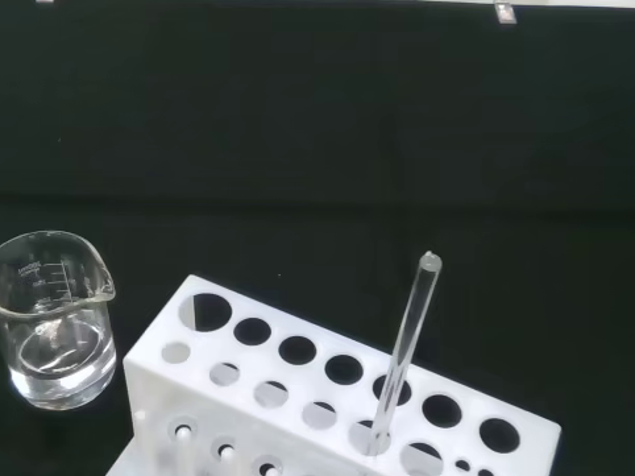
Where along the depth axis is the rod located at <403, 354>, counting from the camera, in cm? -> 33 centimeters
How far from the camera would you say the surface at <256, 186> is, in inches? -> 27 inches
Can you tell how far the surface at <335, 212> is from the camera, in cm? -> 66 centimeters
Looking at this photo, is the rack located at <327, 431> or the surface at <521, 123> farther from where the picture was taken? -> the surface at <521, 123>
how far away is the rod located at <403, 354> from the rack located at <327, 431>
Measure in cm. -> 10 centimeters
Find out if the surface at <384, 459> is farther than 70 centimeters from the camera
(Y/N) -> N
